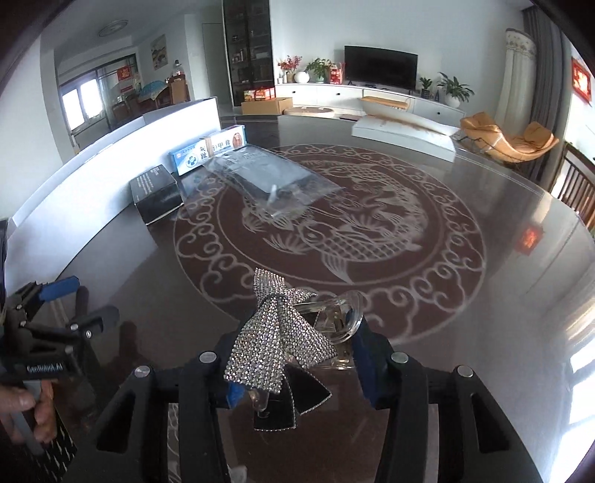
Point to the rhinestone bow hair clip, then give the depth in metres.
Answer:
(277,336), 0.091 metres

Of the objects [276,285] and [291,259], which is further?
[291,259]

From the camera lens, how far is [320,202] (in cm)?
24.7

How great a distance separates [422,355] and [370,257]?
93mm

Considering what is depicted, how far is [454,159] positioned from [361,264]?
1.203 feet

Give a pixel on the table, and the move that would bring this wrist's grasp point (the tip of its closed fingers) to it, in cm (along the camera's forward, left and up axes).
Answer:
[446, 297], offset (2.8, -11.7, 0.2)

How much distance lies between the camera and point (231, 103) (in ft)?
10.263

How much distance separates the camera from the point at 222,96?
344.3 centimetres

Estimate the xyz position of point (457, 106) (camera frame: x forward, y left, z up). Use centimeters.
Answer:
(175.1, -180.6, 171.9)

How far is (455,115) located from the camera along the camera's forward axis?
1.808 m

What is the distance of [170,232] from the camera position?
8.88 inches

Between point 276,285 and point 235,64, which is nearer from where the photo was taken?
point 276,285

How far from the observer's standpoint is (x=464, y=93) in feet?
5.249

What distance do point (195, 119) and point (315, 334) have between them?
414 millimetres

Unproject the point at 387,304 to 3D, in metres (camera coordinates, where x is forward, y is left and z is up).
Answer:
(0.158, -0.064, -0.037)

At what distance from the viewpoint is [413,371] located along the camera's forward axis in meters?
0.065

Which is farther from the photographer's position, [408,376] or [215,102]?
[215,102]

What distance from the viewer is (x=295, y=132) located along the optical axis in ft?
1.410

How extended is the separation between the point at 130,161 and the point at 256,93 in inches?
120.53
